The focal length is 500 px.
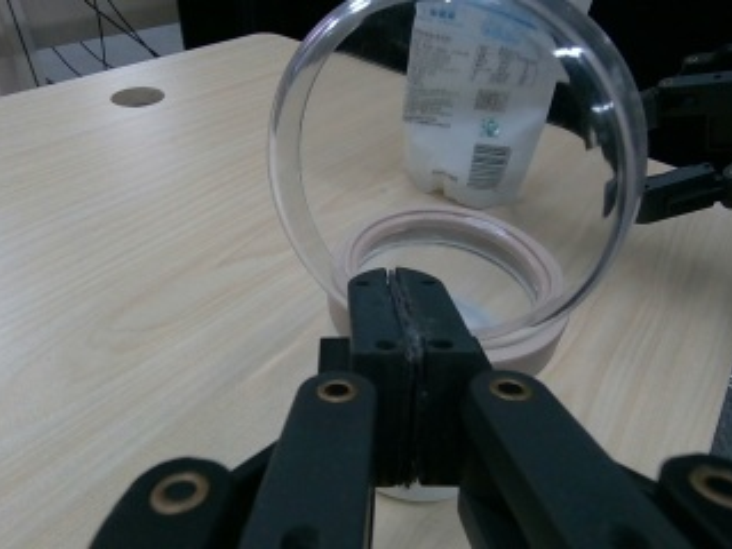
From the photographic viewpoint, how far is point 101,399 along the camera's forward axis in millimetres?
223

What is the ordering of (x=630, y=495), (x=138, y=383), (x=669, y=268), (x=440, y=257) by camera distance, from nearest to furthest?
(x=630, y=495) < (x=440, y=257) < (x=138, y=383) < (x=669, y=268)

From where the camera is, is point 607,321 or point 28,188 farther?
point 28,188

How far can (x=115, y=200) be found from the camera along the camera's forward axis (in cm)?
34.1

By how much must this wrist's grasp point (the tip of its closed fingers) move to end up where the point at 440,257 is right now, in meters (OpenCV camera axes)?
(0.020, -0.014, 0.063)

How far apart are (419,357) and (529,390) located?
17 millimetres

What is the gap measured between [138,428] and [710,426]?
26.7 cm

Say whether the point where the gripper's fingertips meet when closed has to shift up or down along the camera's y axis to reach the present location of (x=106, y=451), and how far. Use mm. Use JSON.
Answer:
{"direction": "down", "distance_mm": 67}

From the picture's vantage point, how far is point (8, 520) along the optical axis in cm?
18.1

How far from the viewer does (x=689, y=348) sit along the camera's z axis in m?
0.280

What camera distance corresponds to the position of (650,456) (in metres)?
0.227

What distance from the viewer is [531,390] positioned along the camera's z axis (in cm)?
7.2

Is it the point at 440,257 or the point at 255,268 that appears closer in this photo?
the point at 440,257

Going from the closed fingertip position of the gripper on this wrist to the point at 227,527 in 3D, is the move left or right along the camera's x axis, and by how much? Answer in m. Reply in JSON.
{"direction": "left", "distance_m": 0.022}

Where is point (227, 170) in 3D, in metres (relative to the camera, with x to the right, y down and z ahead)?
(-0.109, -0.081, 0.385)

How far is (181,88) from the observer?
500 mm

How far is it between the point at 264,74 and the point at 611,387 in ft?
1.555

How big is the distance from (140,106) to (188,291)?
270 mm

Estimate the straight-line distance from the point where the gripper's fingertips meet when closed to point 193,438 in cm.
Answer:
14.4

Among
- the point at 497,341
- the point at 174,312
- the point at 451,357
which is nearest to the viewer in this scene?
the point at 451,357

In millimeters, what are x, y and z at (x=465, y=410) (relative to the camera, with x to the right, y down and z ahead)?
(15, 20, 74)

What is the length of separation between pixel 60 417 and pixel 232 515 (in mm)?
201

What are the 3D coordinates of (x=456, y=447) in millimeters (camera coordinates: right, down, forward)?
(15, 28, 81)

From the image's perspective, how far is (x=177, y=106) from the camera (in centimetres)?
46.7

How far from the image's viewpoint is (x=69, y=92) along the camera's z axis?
0.467 meters

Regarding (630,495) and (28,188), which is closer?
(630,495)

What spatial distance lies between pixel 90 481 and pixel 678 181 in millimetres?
298
